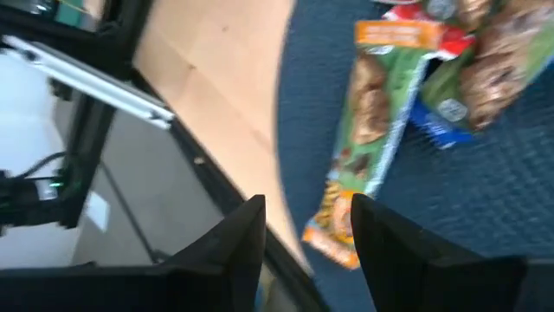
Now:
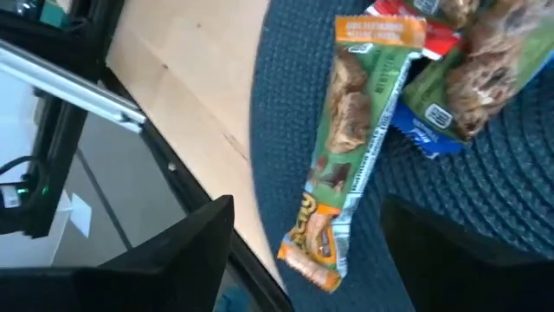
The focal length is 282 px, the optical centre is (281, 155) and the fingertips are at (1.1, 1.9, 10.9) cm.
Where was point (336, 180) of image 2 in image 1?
[358, 169]
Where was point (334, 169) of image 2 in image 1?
[357, 158]
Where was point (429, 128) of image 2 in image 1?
[444, 121]
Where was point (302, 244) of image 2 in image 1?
[326, 227]
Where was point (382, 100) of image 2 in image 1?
[400, 97]
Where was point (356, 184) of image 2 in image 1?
[376, 172]
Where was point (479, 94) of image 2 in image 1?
[489, 89]
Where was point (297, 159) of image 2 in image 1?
[320, 151]
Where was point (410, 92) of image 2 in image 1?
[426, 88]
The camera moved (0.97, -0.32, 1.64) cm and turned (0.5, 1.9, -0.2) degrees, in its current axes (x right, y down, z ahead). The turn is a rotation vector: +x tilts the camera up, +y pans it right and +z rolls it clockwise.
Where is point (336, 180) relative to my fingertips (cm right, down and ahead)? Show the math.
In image 1: (358, 169)
Lens distortion: small
Without the rotation = (358, 169) rotated by (-0.5, -1.9, 0.2) degrees = (348, 172)
Shift in x = 348 − 336 = 12 px
Pixels from centre = 348 − 281 = 67 px
Depth = (focal length × move right − pixels from centre × move ahead) ÷ shift = (282 × 0.97 − 67 × 1.64) ÷ 12 = (273.54 − 109.88) ÷ 12 = 163.66 ÷ 12 = 13.6 cm
Right of the camera = (x − centre x) × depth ÷ focal length = (336 − 281) × 13.6 ÷ 282 = 2.7 cm
Down from the camera = (y − centre y) × depth ÷ focal length = (180 − 155) × 13.6 ÷ 282 = 1.2 cm
From the fingertips = (right, down, depth) − fingertips = (2.7, 1.2, 13.6) − (1.1, 1.9, 10.9) = (1.6, -0.7, 2.7) cm
If I closed now, would that point be between the fingertips? no
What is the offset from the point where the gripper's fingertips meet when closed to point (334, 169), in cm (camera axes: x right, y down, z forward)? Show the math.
In image 1: (357, 158)
Lens distortion: small
Without the rotation = (357, 158) rotated by (-0.5, -1.9, 0.2) degrees = (347, 161)
Shift in x = 347 − 334 = 13 px
Pixels from centre = 347 − 281 = 66 px
Depth = (focal length × move right − pixels from centre × move ahead) ÷ shift = (282 × 0.97 − 66 × 1.64) ÷ 13 = (273.54 − 108.24) ÷ 13 = 165.3 ÷ 13 = 12.7 cm
Right of the camera = (x − centre x) × depth ÷ focal length = (334 − 281) × 12.7 ÷ 282 = 2.4 cm
Down from the camera = (y − centre y) × depth ÷ focal length = (169 − 155) × 12.7 ÷ 282 = 0.6 cm
From the fingertips = (right, down, depth) − fingertips = (2.4, 0.6, 12.7) − (1.1, 1.9, 10.9) = (1.3, -1.3, 1.8) cm
If I closed now, would that point be between the fingertips? no
